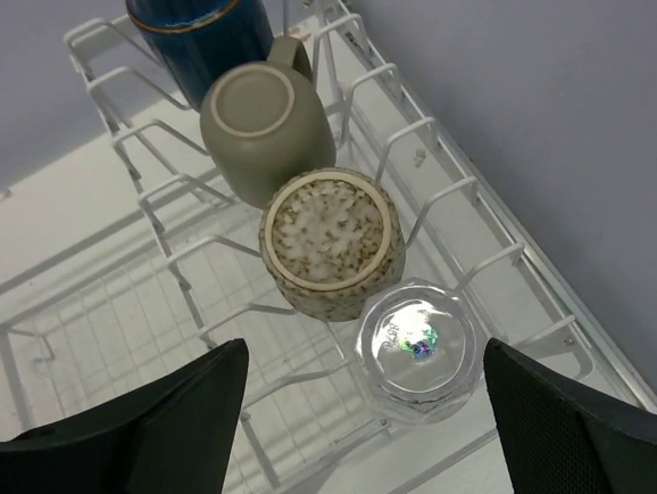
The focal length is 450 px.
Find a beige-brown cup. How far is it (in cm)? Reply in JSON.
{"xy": [264, 125], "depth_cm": 20.6}
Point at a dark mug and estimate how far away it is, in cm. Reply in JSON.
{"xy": [201, 39], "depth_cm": 21.5}
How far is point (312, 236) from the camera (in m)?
0.204
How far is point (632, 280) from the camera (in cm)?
40.0
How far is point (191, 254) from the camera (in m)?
0.492
